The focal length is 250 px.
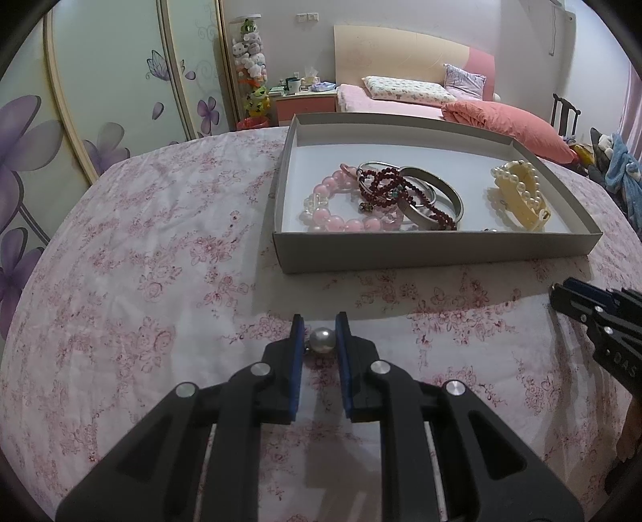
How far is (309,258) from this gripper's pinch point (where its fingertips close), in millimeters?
38

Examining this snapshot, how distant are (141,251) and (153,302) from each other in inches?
2.44

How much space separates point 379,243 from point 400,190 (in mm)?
69

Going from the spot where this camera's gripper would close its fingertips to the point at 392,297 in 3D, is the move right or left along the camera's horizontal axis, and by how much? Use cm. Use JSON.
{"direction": "right", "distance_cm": 4.3}

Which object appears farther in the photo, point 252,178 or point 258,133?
point 258,133

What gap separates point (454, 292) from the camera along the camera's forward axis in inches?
5.45

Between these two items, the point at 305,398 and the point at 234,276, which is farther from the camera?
the point at 234,276

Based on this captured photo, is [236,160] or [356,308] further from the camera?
[236,160]

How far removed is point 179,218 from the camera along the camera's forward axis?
7.68 inches

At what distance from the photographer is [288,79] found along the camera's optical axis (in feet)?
5.08

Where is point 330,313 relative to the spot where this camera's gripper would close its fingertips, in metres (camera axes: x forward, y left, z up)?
(0.004, -0.006, 0.006)

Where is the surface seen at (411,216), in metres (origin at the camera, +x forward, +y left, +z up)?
(0.165, -0.064, 0.032)

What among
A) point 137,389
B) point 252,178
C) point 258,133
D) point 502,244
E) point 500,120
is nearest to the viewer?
point 137,389

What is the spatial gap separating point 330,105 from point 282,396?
1.89m

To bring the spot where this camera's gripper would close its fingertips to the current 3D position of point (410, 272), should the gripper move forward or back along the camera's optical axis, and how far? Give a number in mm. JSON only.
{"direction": "forward", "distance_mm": 19}

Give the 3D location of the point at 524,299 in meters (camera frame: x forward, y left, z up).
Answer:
(0.130, -0.145, -0.027)

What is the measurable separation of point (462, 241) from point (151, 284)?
0.689 ft

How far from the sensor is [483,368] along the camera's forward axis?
0.348ft

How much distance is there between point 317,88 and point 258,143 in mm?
1684

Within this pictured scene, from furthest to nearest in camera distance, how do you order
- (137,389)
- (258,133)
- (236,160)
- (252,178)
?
(258,133) → (236,160) → (252,178) → (137,389)

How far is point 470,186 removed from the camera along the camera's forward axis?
21.2cm

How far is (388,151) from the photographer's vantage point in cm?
25.2

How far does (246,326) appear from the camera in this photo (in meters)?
0.13

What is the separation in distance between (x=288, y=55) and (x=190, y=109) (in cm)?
99.0

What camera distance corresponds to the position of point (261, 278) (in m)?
0.15

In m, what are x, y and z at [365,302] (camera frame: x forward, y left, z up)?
(0.138, -0.026, -0.023)

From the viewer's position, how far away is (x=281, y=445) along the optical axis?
90 mm
